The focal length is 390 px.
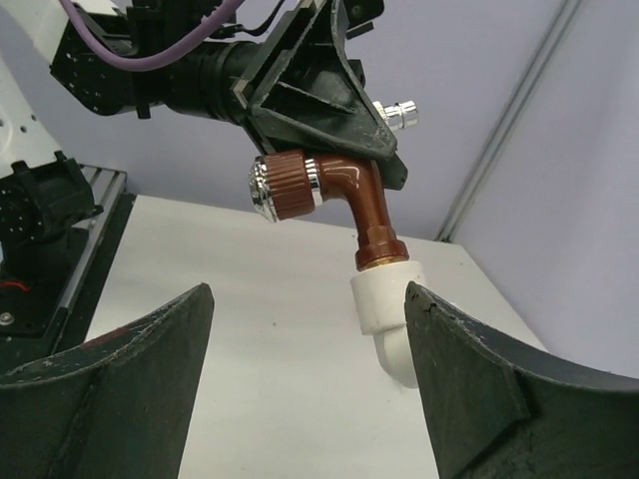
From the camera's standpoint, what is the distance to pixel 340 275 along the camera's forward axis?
67.0 centimetres

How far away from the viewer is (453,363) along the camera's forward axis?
3.85 inches

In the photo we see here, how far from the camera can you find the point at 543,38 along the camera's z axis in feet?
2.455

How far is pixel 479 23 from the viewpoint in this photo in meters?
0.714

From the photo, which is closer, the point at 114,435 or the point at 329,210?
the point at 114,435

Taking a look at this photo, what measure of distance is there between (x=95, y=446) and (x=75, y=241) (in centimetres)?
54.7

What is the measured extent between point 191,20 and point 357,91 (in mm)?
140

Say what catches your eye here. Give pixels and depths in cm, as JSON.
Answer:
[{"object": "red-brown faucet", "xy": [345, 195], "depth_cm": 21.2}]

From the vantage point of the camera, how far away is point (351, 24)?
292 mm

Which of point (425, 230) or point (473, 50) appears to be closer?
point (473, 50)

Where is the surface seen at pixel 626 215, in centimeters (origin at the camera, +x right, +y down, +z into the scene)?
(46.3, -4.2, 58.3)

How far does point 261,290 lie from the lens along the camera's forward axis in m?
0.577

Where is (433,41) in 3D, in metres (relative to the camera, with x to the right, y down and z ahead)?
(0.211, -0.372, 0.716)

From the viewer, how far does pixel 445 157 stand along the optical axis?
2.824 feet

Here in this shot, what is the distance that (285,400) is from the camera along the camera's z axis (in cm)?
43.6

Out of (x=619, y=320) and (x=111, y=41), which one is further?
(x=619, y=320)

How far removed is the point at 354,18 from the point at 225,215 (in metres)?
0.492

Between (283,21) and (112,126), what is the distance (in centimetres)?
56.4
